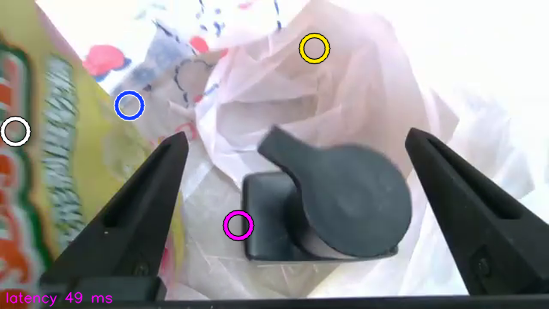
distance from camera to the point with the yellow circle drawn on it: 0.23 meters
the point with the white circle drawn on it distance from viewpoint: 0.08 meters
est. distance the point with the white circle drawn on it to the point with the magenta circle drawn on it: 0.14 meters
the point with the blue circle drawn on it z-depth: 0.21 meters
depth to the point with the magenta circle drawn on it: 0.19 meters
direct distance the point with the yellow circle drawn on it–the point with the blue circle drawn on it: 0.15 meters
